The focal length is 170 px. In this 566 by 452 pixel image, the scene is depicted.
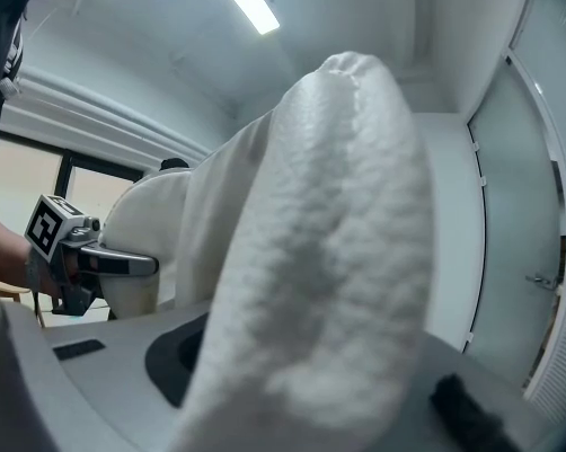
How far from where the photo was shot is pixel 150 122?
3.775 feet

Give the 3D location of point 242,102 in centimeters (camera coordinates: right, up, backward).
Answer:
(-64.6, 214.5, -244.6)

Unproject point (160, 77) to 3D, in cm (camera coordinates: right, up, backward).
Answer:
(-148.5, 186.1, -133.1)

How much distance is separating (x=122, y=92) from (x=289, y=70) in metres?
2.106

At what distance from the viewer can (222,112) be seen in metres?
2.324

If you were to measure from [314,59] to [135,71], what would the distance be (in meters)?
2.308

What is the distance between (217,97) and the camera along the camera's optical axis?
7.178ft

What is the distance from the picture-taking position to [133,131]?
1.159 m

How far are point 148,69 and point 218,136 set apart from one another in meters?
1.399

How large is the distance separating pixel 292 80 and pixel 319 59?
49.4 centimetres

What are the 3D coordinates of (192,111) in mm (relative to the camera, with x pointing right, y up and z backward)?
(-1242, 1612, -1861)

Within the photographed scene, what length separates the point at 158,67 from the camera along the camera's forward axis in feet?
4.110

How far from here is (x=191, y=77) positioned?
1701 mm

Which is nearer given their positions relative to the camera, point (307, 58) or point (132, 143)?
point (132, 143)

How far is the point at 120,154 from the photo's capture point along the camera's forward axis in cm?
132.2

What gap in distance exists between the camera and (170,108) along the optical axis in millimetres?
1583

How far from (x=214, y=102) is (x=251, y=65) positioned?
0.825 m

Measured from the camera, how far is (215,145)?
2354 millimetres

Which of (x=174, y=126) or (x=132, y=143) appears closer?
(x=132, y=143)

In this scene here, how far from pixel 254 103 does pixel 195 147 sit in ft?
4.884
